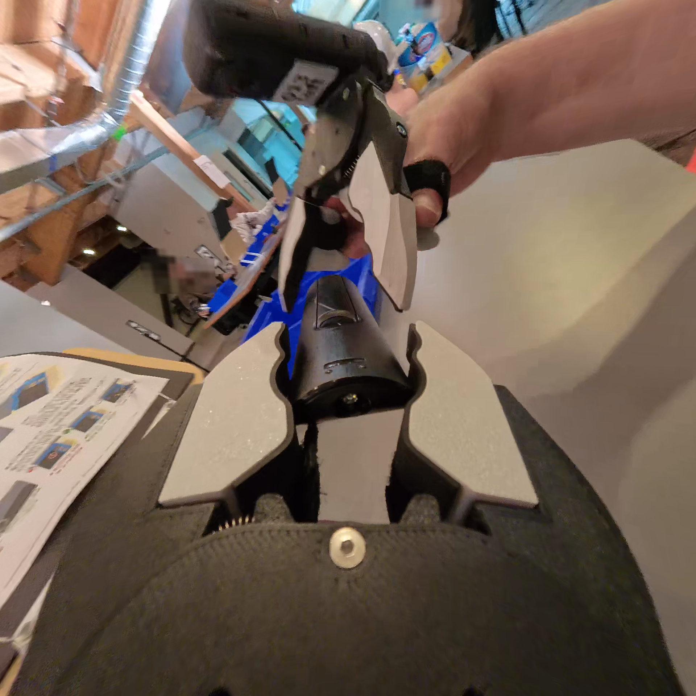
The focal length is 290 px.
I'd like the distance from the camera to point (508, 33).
The depth is 3.06 m.
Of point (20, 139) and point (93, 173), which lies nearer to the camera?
The nearer one is point (20, 139).
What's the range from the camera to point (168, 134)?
Close to 3.70 m.
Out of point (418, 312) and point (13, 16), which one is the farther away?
Point (13, 16) is further.
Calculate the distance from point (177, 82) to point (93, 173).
Just about 1.87 m.
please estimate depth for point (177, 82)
3.58 m or so.
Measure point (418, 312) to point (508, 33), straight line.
Just about 4.47 m.
